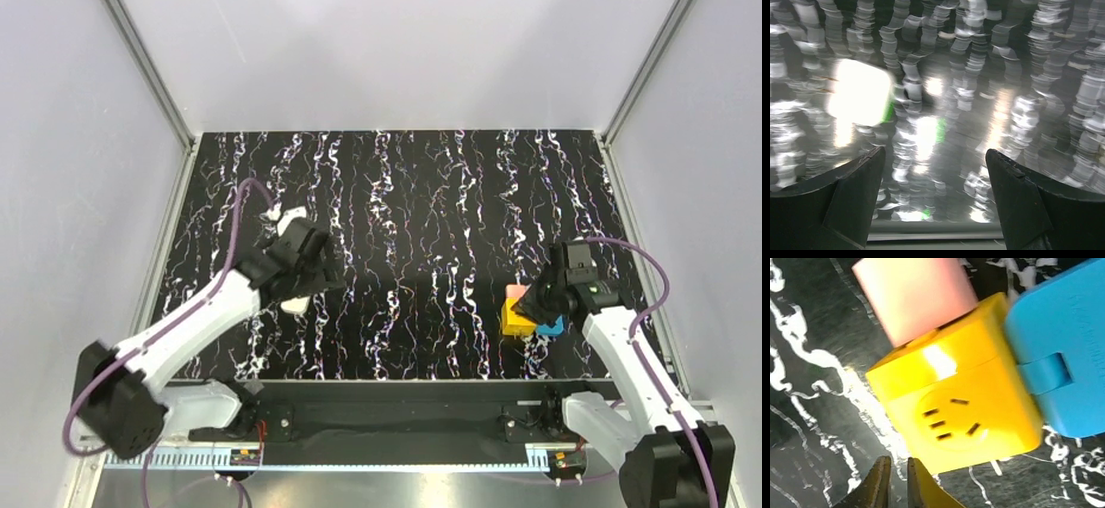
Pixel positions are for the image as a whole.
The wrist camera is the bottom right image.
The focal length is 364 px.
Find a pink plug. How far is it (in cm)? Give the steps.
Pixel: (912, 279)
Endpoints: (869, 302), (959, 259)
Span in pixels = sqrt((959 - 869)^2 + (302 - 259)^2) = 100 px
True span ≈ 4.4 cm
Depth = focal length * true span / span in pixels = 364 * 4.4 / 100 = 16.0 cm
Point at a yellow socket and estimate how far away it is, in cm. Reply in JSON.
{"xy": [959, 413], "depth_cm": 15.3}
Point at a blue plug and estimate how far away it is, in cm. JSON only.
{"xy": [1102, 344], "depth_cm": 13.4}
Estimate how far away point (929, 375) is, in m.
0.150
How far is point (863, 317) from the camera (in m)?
0.216
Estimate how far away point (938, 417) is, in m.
0.158
